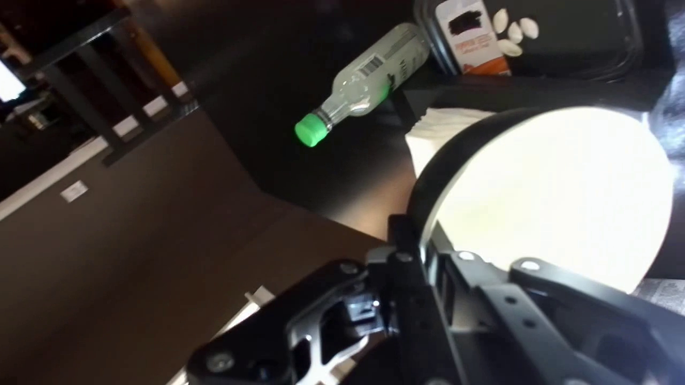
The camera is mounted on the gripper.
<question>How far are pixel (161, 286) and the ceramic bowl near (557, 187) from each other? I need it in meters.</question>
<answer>2.40</answer>
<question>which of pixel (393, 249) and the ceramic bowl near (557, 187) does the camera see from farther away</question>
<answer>ceramic bowl near (557, 187)</answer>
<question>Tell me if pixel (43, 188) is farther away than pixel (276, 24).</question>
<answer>Yes</answer>
